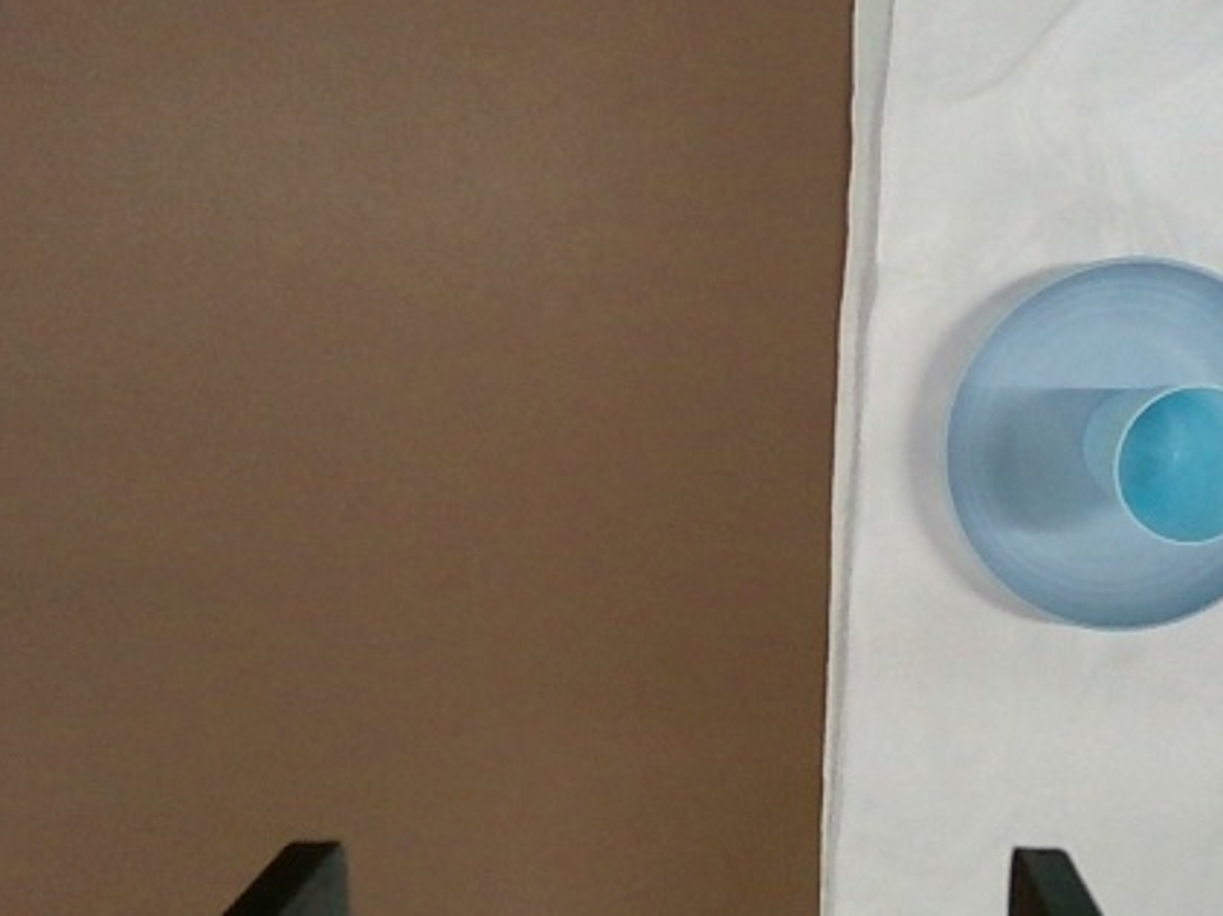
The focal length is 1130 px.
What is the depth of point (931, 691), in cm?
63.3
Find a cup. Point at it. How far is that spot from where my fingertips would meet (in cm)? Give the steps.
Where the fingertips would meet: at (677, 912), depth: about 16.4 cm
Cup: at (1180, 453), depth: about 58.0 cm
Ahead = object depth - fingertip depth = 58.0 - 16.4 = 41.6 cm
Right of the fingertips: about 23.4 cm
Down from the fingertips: about -8.0 cm
Straight-line distance = sqrt(ahead^2 + right^2 + down^2) = sqrt(41.6^2 + 23.4^2 + (-8.0)^2) = 48.4 cm
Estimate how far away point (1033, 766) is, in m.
0.640
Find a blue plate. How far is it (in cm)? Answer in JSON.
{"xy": [1134, 323], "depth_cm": 59.7}
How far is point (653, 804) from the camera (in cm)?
64.4
